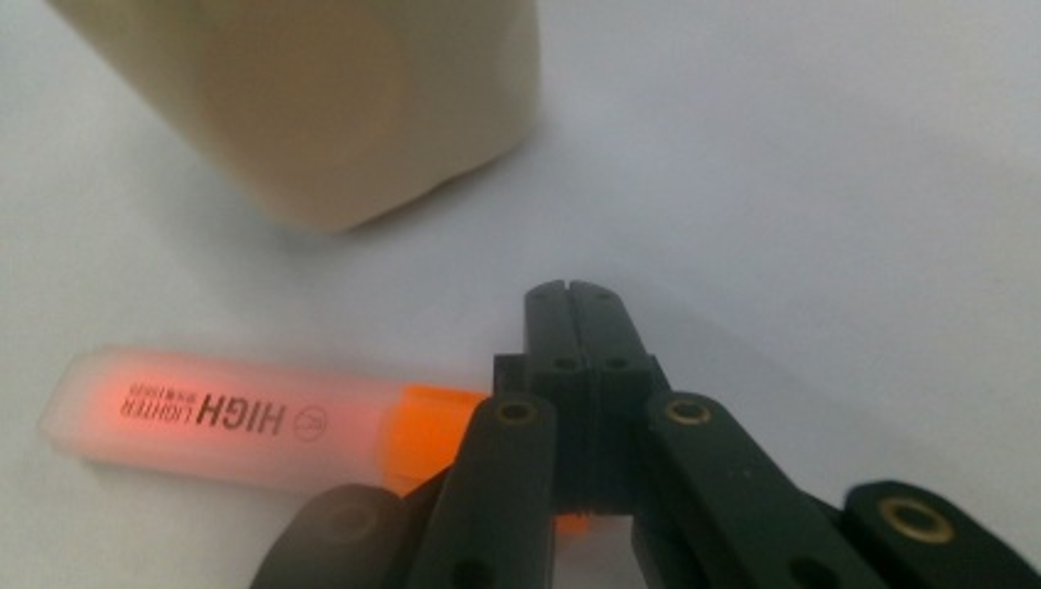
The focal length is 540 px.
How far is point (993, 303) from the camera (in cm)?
11.4
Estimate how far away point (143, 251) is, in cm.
14.8
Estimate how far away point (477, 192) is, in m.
0.143
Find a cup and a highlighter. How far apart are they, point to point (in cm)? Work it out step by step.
Cup: pixel (349, 99), depth ≈ 10.3 cm
Highlighter: pixel (293, 430), depth ≈ 10.7 cm
Offset in the image plane ≈ 6.6 cm
Depth offset = 10.7 - 10.3 = 0.4 cm
Distance = √(offset in the image plane² + depth offset²) = √(6.6² + 0.4²) = 6.6 cm
